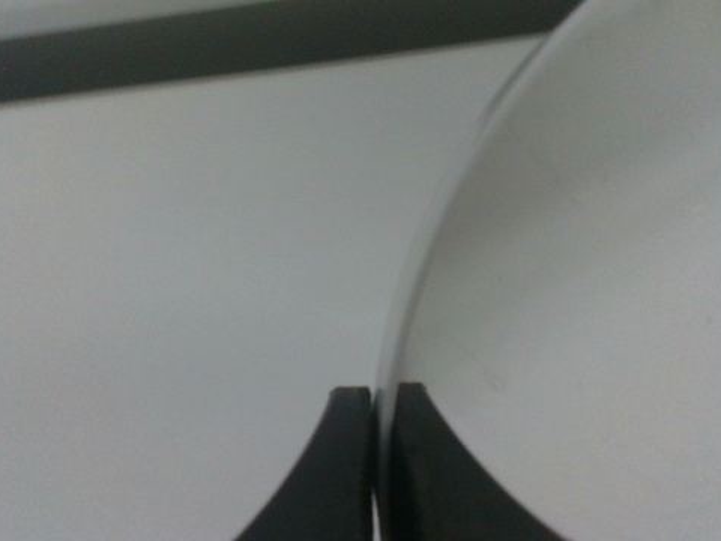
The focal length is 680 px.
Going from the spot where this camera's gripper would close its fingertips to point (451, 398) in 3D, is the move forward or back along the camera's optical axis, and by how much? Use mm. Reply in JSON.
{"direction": "forward", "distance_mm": 21}

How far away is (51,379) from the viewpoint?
0.949ft

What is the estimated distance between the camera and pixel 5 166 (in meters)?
0.287

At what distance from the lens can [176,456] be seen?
289 millimetres

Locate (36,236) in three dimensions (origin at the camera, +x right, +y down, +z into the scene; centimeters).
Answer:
(-13.7, -1.4, 28.8)

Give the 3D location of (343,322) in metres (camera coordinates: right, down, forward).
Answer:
(-0.007, 0.022, 0.291)

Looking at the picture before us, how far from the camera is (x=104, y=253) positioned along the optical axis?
0.953ft

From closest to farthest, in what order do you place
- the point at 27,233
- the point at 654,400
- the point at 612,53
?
1. the point at 612,53
2. the point at 654,400
3. the point at 27,233

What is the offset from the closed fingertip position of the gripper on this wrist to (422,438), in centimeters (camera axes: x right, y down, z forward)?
(0.5, -0.6, -2.5)

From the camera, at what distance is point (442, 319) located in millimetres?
135

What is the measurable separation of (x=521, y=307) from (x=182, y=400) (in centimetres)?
19.3

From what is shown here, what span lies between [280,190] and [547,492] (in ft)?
0.592

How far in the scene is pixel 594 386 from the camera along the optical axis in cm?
14.5

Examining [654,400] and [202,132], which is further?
[202,132]

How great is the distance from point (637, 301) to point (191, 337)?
0.199 m

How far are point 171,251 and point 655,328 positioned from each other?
0.206 meters

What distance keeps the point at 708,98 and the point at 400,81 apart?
0.178 metres

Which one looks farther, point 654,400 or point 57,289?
point 57,289

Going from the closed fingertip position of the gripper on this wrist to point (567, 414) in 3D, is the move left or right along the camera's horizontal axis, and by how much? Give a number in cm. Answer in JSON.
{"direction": "right", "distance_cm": 4.1}

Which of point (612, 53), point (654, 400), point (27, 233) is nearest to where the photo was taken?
point (612, 53)

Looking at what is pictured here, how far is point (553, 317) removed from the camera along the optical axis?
139 mm

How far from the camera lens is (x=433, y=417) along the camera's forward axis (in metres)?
0.100

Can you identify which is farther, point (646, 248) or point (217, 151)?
point (217, 151)

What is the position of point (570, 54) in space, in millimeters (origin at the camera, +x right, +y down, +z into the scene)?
(38, -39, 123)

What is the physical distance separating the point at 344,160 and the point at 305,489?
0.731 ft

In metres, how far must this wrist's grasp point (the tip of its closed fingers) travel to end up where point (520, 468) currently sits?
0.045

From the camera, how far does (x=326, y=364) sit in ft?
0.954
